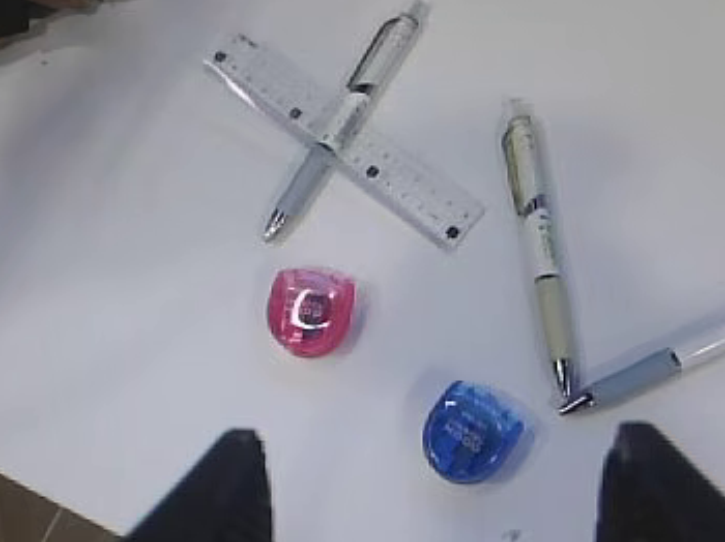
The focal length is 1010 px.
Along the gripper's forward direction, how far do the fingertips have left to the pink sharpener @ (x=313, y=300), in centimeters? About 31.2 centimeters.
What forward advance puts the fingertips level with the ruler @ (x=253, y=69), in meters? 0.407 meters from the fingertips.
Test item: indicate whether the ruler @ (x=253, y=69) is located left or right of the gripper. For the ruler @ (x=253, y=69), it's left.
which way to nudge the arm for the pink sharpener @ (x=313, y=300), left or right Left for the pink sharpener @ (x=313, y=300).
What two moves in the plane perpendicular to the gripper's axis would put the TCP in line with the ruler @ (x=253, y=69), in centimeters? To line the gripper up with the ruler @ (x=253, y=69) in its own frame, it should move 8.1 centimeters to the left and 6.0 centimeters down.
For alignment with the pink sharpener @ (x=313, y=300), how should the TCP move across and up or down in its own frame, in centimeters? Move 4.7 centimeters to the left and 14.3 centimeters down.
